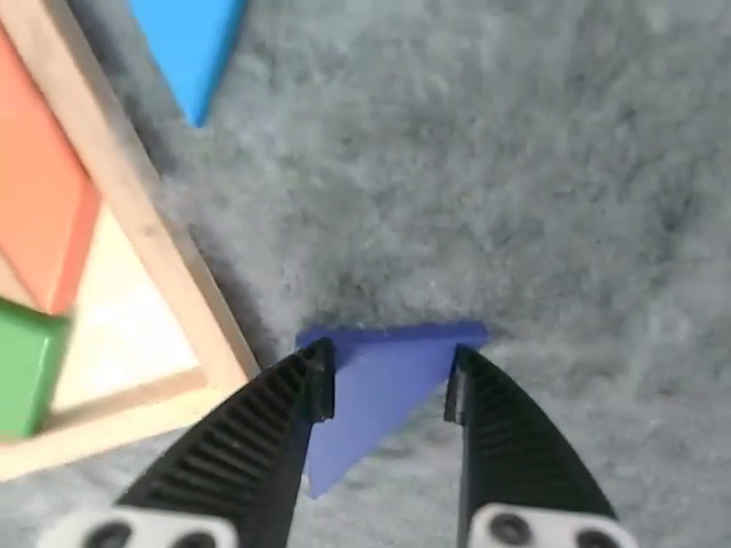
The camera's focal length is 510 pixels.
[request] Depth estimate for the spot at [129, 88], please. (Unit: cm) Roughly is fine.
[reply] approx. 11 cm
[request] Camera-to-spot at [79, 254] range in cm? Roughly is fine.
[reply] approx. 11 cm
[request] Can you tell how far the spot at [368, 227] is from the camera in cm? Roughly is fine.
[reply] approx. 12 cm
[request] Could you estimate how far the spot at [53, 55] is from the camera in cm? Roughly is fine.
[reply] approx. 10 cm
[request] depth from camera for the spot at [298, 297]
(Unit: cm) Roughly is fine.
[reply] approx. 12 cm
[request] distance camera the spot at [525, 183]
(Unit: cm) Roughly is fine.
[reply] approx. 11 cm
